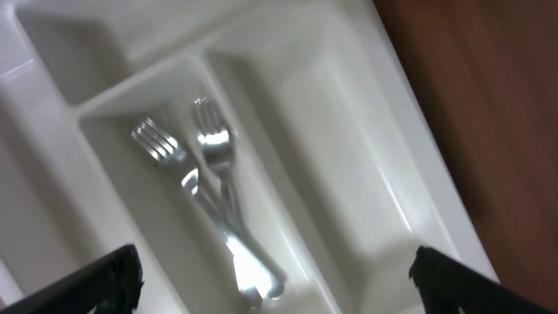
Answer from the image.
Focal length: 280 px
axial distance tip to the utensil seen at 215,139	16.2 centimetres
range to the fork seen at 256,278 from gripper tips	18.5 centimetres
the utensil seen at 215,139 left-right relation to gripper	Left
